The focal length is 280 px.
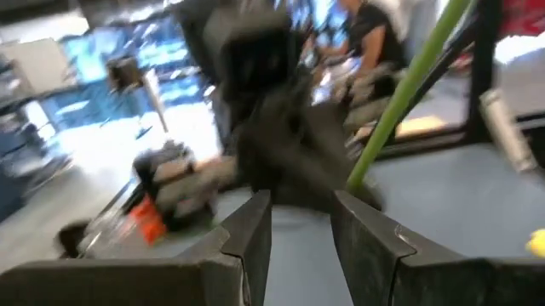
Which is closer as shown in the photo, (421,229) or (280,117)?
(280,117)

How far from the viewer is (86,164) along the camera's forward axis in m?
3.50

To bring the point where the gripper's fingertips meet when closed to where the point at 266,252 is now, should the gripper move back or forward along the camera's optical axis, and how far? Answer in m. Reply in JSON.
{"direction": "back", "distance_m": 0.023}

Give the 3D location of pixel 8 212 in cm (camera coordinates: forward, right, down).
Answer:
(256.4, -250.8, 53.2)

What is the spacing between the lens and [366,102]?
19.2cm

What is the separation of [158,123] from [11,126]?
66.29 inches

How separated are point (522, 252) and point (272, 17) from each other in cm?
38.0

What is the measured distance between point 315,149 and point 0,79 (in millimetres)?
4206

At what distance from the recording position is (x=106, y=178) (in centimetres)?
297.1

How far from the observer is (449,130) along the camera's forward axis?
1.931ft

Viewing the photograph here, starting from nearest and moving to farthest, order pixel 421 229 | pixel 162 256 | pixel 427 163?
pixel 421 229 < pixel 162 256 < pixel 427 163

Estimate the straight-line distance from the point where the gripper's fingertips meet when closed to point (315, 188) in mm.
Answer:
32

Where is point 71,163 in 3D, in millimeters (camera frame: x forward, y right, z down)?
(3575, -2674, 106)

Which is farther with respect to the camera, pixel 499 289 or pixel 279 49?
pixel 279 49

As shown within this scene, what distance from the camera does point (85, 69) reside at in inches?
152.39

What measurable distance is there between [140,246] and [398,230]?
1.078 ft

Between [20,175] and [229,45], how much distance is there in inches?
167.01

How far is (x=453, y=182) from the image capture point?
18.01 inches

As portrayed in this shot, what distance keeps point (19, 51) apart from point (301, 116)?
505.7cm

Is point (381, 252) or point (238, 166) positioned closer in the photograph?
point (381, 252)

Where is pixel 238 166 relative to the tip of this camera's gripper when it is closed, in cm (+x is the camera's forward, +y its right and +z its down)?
(5.3, -3.2, -1.3)

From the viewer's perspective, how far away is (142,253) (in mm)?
326

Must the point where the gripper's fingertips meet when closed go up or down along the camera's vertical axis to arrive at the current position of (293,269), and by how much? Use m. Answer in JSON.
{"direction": "down", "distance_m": 0.131}

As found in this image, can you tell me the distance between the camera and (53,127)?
13.159 ft

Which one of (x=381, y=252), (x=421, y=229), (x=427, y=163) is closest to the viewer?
(x=381, y=252)

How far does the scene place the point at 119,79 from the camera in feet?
11.29

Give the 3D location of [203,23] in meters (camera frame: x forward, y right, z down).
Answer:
(0.199, -0.052, -0.096)
